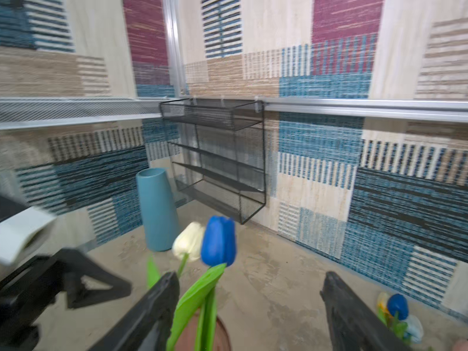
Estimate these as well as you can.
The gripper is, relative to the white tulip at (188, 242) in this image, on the right.
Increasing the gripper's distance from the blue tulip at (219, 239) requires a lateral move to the right.
